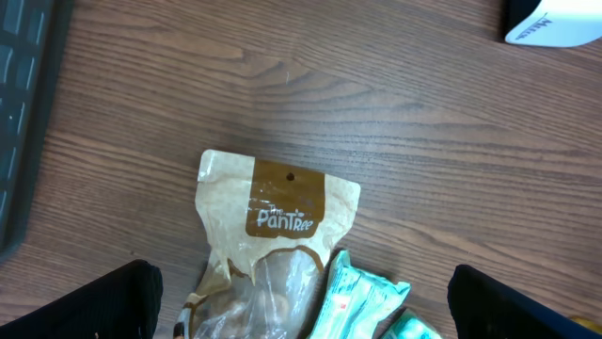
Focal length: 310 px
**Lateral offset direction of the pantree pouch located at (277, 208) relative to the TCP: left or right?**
left

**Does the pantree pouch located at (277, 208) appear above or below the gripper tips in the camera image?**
Above.

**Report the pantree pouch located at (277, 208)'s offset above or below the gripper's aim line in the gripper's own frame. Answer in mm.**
68 down

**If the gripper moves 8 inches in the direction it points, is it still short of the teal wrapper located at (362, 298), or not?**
Nope.

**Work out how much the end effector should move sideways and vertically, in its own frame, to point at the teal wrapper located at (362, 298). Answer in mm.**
56 to the right / 154 down

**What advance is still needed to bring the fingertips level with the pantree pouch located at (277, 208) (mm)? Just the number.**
143

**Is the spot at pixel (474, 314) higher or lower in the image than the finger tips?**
Lower.

